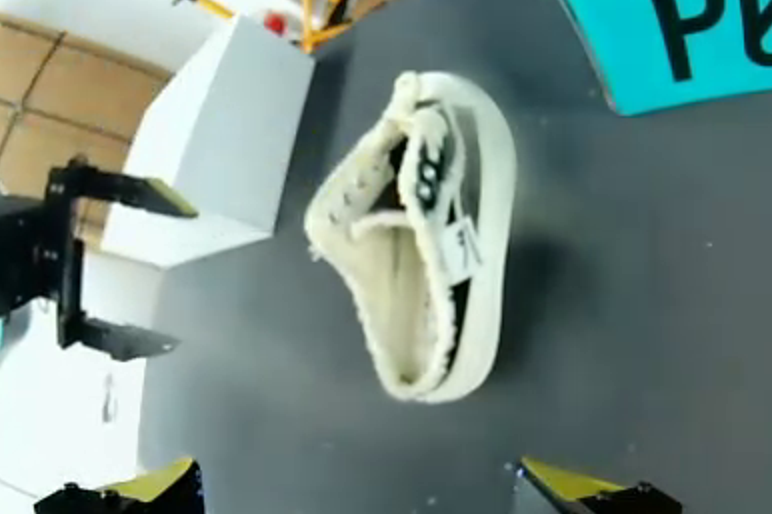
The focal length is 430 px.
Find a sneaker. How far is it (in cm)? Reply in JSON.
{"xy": [411, 221], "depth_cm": 22.8}
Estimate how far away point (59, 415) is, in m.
1.236
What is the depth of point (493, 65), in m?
0.321
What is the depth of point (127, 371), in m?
1.256
